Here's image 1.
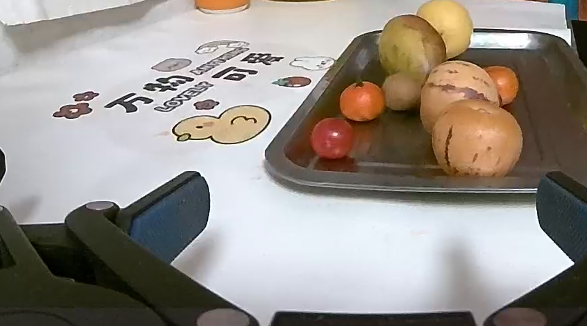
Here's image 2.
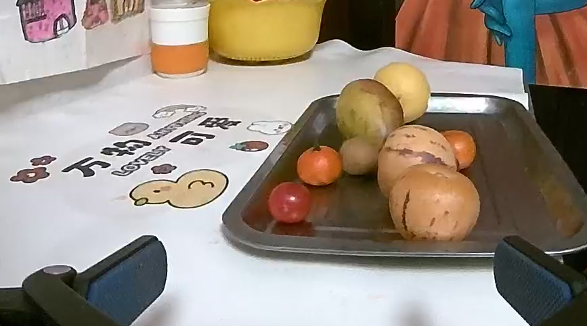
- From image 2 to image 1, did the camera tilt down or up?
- Down.
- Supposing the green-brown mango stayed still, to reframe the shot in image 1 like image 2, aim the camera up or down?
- Up.
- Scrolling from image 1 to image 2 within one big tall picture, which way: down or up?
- Up.
